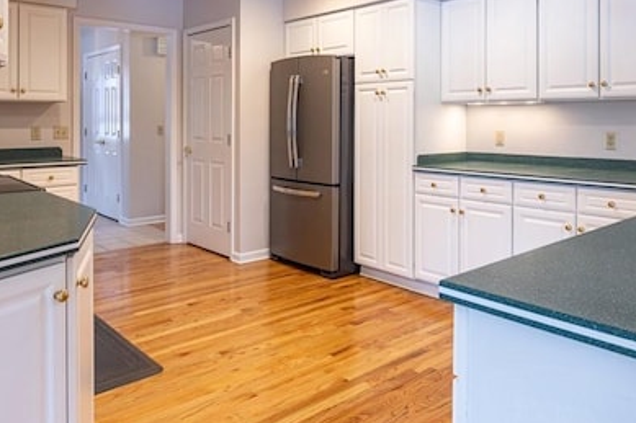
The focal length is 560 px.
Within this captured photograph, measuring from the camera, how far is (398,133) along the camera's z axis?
3925mm

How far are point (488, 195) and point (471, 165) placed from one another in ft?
1.80

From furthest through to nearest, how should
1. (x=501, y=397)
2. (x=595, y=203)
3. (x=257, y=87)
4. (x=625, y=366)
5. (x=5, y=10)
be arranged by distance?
(x=257, y=87)
(x=595, y=203)
(x=5, y=10)
(x=501, y=397)
(x=625, y=366)

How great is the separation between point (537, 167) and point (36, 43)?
3.82 meters

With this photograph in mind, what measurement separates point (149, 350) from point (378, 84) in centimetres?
234

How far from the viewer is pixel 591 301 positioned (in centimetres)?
94

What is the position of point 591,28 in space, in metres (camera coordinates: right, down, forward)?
(1.59, -1.06, 3.15)

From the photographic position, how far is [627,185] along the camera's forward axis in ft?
9.05

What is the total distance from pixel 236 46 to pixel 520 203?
9.03 ft

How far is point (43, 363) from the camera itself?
1.44 m

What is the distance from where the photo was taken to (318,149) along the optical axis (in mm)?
4324

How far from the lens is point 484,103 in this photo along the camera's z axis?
396 centimetres

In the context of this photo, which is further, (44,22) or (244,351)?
(44,22)

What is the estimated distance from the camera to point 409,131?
12.6ft

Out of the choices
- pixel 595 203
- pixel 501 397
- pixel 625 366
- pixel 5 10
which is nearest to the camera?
pixel 625 366

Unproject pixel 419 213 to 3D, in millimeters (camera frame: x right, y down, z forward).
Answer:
(704, 9, 3859)

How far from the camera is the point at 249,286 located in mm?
4144

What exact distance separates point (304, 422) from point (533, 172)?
2088 millimetres

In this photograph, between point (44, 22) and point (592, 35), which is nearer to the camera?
point (592, 35)

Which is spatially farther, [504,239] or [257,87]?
[257,87]

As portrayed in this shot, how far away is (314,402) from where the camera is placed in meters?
2.40

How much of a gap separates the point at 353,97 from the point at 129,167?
3404 millimetres

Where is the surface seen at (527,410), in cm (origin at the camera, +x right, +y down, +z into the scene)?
(38, 36, 100)
